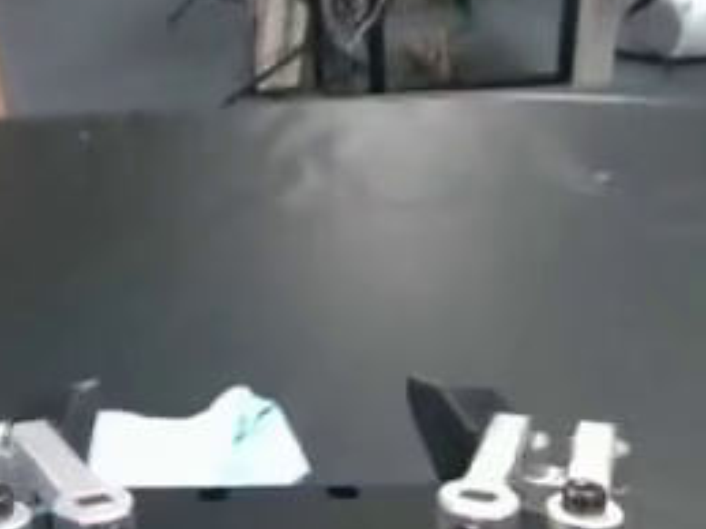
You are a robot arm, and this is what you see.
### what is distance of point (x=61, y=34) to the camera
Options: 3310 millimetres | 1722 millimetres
3310 millimetres

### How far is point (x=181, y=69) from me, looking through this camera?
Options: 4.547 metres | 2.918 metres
2.918 metres

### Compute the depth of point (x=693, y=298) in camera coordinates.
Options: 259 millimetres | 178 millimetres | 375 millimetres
375 millimetres

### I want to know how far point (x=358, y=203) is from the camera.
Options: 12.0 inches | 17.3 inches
17.3 inches

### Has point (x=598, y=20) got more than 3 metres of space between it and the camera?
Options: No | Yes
No

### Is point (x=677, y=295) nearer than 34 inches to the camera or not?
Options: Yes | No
Yes

